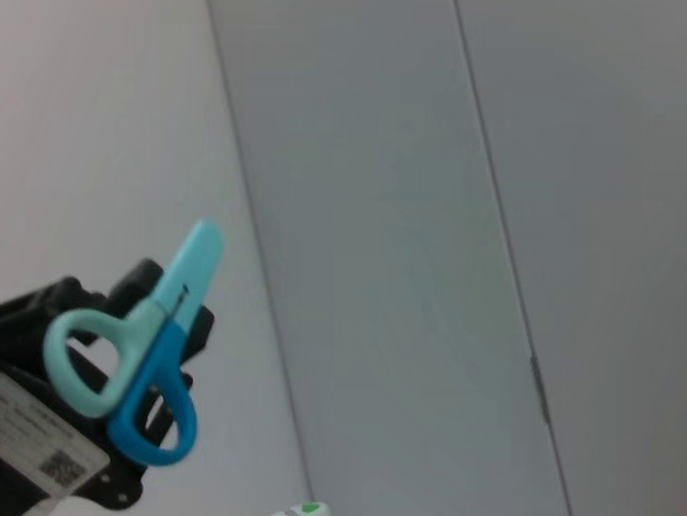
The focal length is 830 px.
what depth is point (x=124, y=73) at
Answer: 882 millimeters
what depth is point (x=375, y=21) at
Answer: 678 millimeters
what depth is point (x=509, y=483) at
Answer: 617 millimeters
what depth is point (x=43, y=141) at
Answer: 825 millimeters
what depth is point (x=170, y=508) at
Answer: 834 millimeters
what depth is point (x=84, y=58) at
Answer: 861 millimeters
